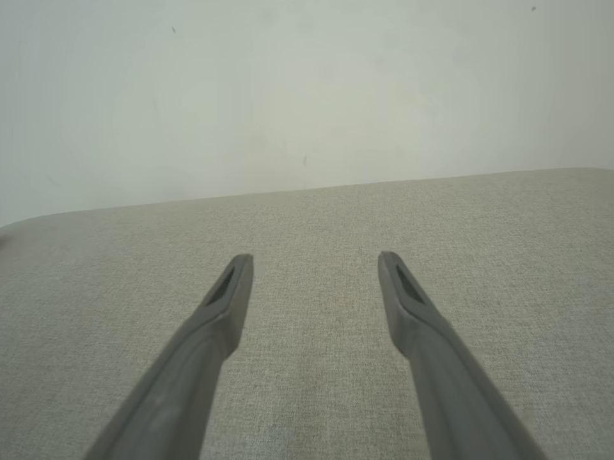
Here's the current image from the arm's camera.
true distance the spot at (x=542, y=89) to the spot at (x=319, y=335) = 0.573 m
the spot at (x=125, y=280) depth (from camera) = 0.311 m
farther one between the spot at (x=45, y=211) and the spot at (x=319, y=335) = The spot at (x=45, y=211)
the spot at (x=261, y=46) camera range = 0.558 m
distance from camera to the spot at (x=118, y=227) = 0.444 m
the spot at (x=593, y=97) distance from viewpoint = 0.493 m
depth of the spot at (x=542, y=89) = 0.505 m
